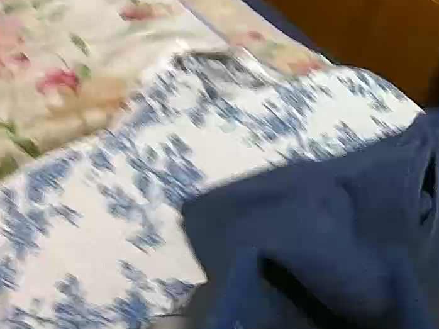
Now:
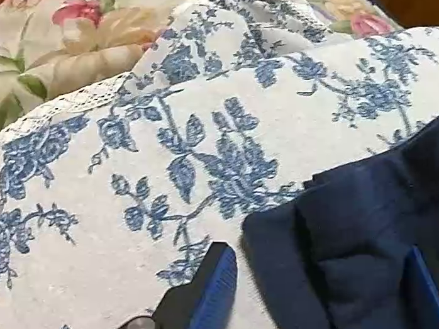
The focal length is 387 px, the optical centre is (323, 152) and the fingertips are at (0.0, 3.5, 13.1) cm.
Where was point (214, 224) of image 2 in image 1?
[164, 211]
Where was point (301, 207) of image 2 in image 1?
[215, 197]
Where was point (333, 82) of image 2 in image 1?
[244, 118]
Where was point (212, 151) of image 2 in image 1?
[163, 169]
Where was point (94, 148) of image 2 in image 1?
[85, 170]
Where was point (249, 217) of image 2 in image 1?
[184, 205]
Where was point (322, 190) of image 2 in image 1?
[229, 186]
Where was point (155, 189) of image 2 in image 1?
[127, 193]
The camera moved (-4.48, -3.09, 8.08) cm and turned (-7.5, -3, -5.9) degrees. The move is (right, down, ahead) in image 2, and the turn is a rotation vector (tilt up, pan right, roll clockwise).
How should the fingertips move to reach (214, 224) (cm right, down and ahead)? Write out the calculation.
In image 1: (164, 211)
Lens distortion: large, but it mostly cancels out here
Without the rotation = (164, 211) rotated by (7.5, 3, 5.9) degrees = (186, 144)
Shift in y = 144 - 224 = -80 px
Pixels from centre = 144 - 152 = -8 px
Depth = (focal length * move down - pixels from centre * move ahead) / shift = (387 * (-3.09) - (-8) * 8.08) / (-80) = (-1195.83 - (-64.64)) / (-80) = -1131.19 / (-80) = 14.1 cm
Right of the camera ≈ -4.2 cm
Down from the camera ≈ 2.8 cm
Offset = (right, down, depth) - fingertips = (-4.2, 2.8, 14.1) - (0.0, 3.5, 13.1) = (-4.2, -0.7, 1.0) cm
Would the fingertips close on that exact spot? maybe
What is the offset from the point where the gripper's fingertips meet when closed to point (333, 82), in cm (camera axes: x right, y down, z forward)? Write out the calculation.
In image 1: (244, 118)
Lens distortion: small
Without the rotation = (244, 118) rotated by (7.5, 3, 5.9) degrees = (270, 60)
Shift in x = 270 - 333 = -63 px
Pixels from centre = 270 - 323 = -53 px
Depth = (focal length * move right - pixels from centre * move ahead) / shift = (387 * (-4.48) - (-53) * 8.08) / (-63) = (-1733.76 - (-428.24)) / (-63) = -1305.52 / (-63) = 20.7 cm
Right of the camera = (x - centre x) * depth / focal length = (333 - 323) * 20.7 / 387 = 0.5 cm
Down from the camera = (y - centre y) * depth / focal length = (82 - 152) * 20.7 / 387 = -3.7 cm
Offset = (right, down, depth) - fingertips = (0.5, -3.7, 20.7) - (0.0, 3.5, 13.1) = (0.5, -7.2, 7.6) cm
Would the fingertips close on that exact spot? no
